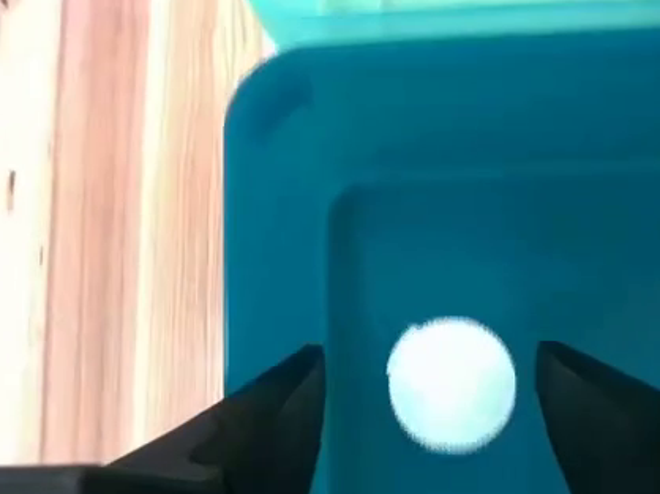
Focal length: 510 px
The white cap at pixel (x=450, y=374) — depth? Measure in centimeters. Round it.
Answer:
10 cm.
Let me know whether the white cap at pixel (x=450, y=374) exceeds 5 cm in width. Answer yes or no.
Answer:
No.
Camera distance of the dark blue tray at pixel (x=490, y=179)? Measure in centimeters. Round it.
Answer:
17 cm.
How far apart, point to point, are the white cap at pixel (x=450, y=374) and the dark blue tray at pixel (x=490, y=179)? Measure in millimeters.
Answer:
92 mm.
